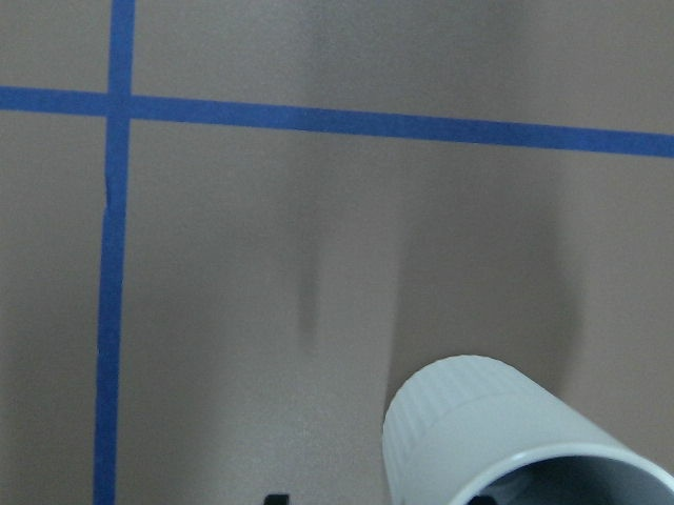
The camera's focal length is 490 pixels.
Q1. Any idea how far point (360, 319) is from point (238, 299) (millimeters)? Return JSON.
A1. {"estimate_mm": 55}

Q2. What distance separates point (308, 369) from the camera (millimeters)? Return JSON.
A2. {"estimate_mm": 219}

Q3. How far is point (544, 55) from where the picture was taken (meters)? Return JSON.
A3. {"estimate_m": 0.21}

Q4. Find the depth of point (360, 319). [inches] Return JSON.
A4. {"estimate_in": 9}

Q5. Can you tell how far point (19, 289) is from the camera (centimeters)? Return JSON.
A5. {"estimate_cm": 21}

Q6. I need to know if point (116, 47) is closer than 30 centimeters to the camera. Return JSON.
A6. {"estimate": true}

